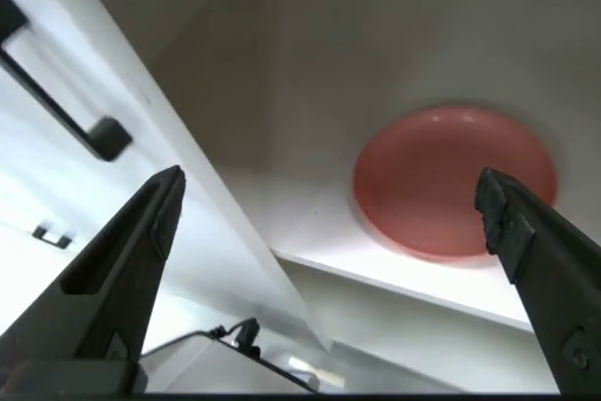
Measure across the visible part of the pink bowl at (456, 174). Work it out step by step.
Physical size ≈ 15.0 cm
Edge pixels: (379, 230), (523, 126)
Apparent size = √((523 - 379)² + (230 - 126)²) = 178 px
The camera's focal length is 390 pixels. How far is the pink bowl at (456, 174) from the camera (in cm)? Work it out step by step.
Distance from the camera = focal length · physical size / apparent size = 390 · 15.0 / 178 = 32.9 cm
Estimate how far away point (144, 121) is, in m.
0.196
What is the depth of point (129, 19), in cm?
57.5
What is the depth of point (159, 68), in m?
0.591
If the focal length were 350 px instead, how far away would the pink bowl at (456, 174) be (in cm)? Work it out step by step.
Distance from the camera = focal length · physical size / apparent size = 350 · 15.0 / 178 = 29.5 cm
